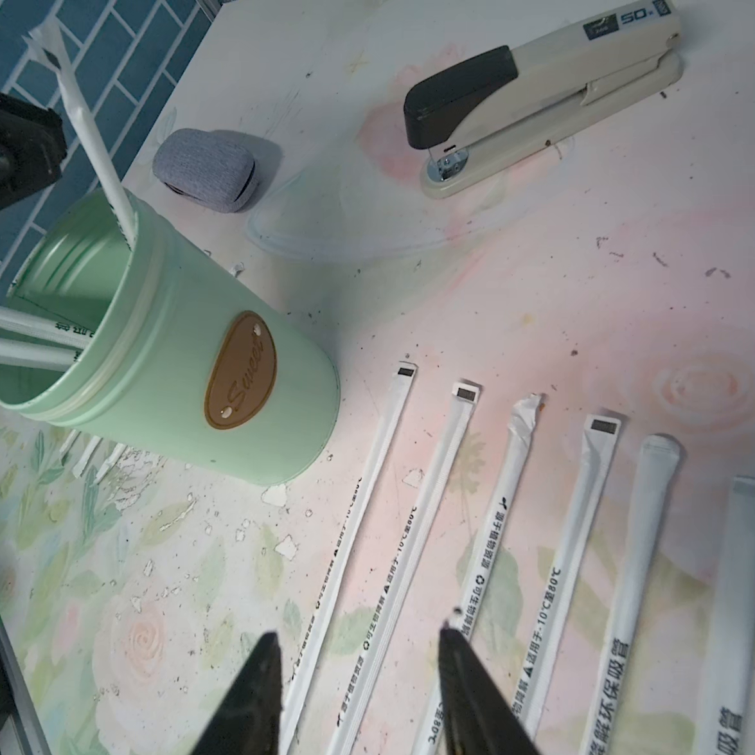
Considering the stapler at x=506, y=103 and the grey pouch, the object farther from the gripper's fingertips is the grey pouch.
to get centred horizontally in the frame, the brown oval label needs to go right.
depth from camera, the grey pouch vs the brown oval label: farther
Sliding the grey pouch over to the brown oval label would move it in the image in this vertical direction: down.
